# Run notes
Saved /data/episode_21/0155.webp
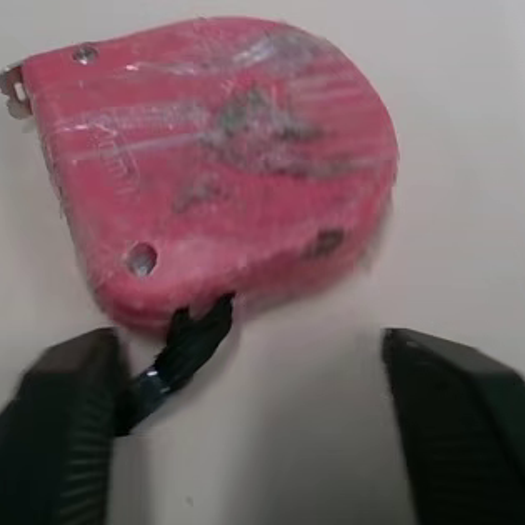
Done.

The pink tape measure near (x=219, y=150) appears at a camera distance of 108 mm.
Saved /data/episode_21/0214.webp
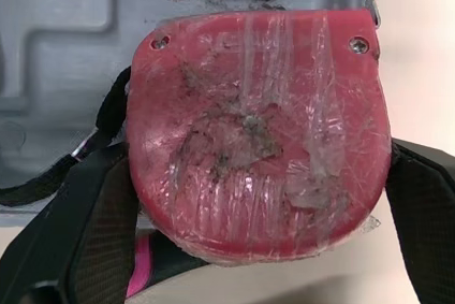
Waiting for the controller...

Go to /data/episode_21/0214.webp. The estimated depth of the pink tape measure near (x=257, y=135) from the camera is 85 mm.
